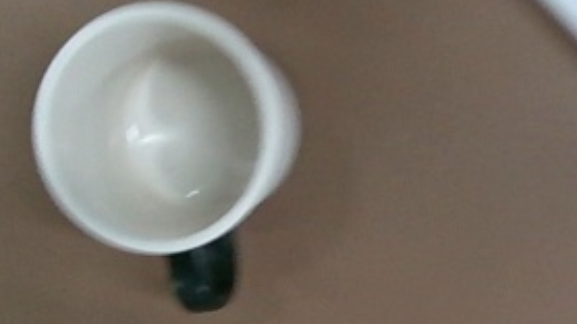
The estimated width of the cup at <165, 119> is 0.094 m.
